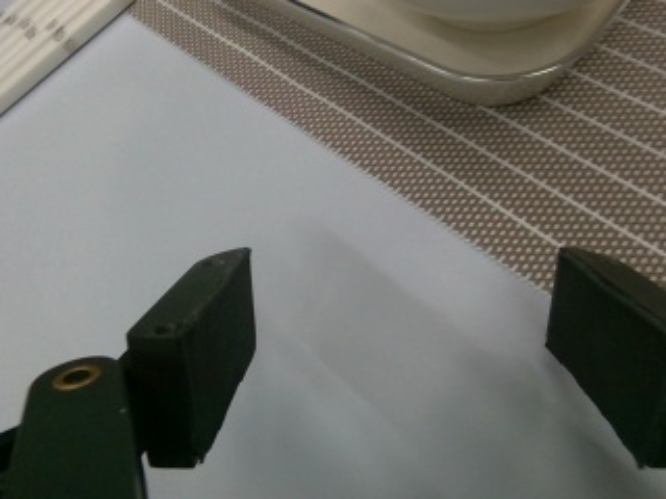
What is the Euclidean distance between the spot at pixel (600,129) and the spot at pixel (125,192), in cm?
Roughly 15.0 cm
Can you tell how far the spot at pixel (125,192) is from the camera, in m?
Roughly 0.157 m
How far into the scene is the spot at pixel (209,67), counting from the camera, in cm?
Roughly 17.0 cm
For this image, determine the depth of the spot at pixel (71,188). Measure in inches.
Roughly 6.4 in
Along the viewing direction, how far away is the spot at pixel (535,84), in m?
Roughly 0.120 m
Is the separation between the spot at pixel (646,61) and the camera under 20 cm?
Yes
